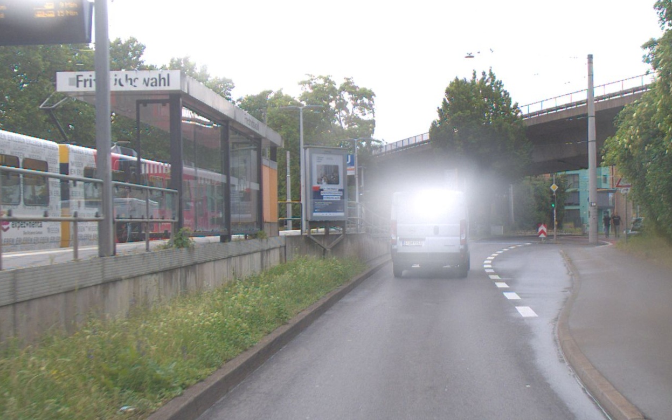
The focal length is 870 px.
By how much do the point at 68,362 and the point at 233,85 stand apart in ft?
220

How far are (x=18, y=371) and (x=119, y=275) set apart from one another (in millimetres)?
4473

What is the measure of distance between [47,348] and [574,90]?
62304 mm

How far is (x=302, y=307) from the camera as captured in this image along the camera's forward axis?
13.4m

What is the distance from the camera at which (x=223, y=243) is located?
16.7 m

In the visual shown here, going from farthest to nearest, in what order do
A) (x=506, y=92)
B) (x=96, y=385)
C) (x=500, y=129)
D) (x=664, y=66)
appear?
1. (x=506, y=92)
2. (x=500, y=129)
3. (x=664, y=66)
4. (x=96, y=385)

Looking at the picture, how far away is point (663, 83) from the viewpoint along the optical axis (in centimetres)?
1690

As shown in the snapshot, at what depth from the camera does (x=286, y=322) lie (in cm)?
1174

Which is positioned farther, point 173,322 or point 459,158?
point 459,158

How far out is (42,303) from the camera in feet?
27.4

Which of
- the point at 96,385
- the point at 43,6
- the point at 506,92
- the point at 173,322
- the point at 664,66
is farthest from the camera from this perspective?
the point at 506,92

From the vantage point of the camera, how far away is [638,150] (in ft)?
82.6

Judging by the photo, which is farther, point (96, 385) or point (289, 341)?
point (289, 341)

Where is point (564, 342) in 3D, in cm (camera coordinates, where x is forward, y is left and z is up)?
(1050, -279, -154)

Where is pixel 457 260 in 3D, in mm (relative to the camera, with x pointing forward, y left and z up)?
(22075, -3111, -1231)

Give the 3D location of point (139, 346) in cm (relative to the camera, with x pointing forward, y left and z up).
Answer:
(729, 163, -108)

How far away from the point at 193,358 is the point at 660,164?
19.5 m

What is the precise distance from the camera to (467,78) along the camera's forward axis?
67598mm

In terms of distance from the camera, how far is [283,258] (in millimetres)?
23676

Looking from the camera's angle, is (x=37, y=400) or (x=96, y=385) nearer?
(x=37, y=400)

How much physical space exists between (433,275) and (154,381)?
667 inches

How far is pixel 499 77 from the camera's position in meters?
68.5

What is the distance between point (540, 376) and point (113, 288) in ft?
16.7
